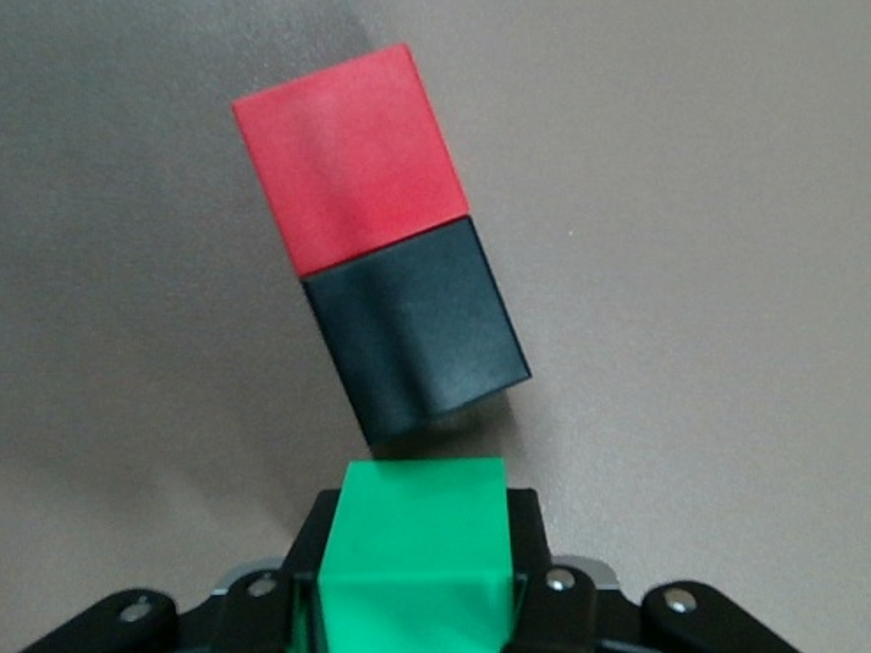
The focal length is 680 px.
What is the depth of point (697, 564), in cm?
17.4
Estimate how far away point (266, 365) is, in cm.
15.7
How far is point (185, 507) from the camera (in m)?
0.15
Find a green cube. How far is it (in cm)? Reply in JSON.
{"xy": [419, 592], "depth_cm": 11.5}
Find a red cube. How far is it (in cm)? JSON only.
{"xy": [354, 169], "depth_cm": 12.3}
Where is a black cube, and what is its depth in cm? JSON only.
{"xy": [416, 337], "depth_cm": 12.5}
